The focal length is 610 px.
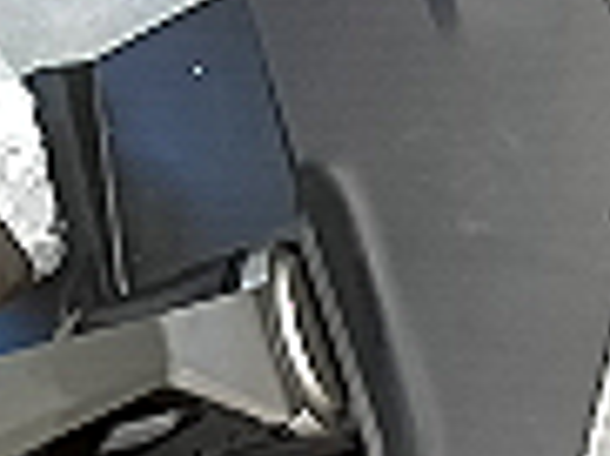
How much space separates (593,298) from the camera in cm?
36.6

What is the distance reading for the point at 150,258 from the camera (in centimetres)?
51.2

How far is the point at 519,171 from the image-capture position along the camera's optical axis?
0.388m

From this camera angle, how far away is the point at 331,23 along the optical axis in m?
0.437

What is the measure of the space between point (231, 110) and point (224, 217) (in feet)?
0.286

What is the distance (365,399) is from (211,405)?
124 millimetres

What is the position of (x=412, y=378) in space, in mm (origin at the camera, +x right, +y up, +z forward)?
(67, -95, 386)

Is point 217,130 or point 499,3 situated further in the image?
point 217,130

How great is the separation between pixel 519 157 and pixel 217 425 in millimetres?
246

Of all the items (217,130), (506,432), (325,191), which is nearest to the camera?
(506,432)

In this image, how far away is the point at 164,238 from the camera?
50.7 cm

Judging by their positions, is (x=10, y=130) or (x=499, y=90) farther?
(x=10, y=130)

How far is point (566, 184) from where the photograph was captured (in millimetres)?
379

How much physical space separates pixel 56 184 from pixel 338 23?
27.0 centimetres

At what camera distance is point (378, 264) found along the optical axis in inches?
15.84

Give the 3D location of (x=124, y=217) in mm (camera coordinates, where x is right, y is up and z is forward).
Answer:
(-157, 9, 516)

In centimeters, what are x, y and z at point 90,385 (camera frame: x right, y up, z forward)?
(-7.6, -5.6, 21.0)

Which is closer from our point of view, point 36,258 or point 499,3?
point 499,3

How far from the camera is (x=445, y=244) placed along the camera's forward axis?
0.395m

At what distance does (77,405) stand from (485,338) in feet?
0.849

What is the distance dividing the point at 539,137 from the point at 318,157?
0.469ft

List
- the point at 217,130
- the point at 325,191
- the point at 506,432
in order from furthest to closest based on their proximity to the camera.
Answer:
the point at 217,130 > the point at 325,191 > the point at 506,432

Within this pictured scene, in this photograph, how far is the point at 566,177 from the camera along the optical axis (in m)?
0.379
